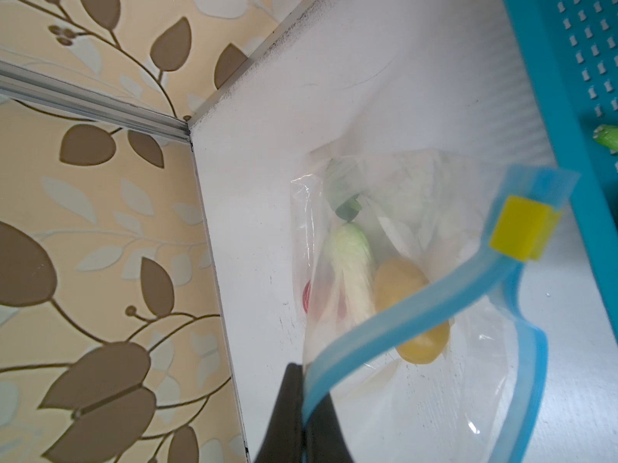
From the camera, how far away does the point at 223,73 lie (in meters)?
0.502

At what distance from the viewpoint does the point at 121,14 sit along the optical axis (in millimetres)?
370

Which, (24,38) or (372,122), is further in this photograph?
(24,38)

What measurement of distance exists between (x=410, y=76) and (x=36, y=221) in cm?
52.7

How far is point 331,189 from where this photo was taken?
0.355 m

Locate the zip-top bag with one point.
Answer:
(396, 193)

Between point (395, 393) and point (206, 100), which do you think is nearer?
point (395, 393)

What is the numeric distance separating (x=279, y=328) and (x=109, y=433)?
282 millimetres

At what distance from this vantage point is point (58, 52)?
15.25 inches

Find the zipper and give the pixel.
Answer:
[416, 304]

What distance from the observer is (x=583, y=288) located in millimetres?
224

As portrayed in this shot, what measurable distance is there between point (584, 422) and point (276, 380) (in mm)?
369

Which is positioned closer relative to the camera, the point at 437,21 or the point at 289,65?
the point at 437,21

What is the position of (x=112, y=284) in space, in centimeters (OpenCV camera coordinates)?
(-31.9, 8.1, 41.4)

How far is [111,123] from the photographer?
0.466 metres

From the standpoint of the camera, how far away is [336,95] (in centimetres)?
35.4

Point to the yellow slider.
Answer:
[522, 228]

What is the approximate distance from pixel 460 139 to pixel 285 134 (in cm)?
24.5

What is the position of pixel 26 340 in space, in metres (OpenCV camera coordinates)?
(-0.365, 0.132, 0.326)

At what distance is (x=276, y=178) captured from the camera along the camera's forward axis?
1.385 feet
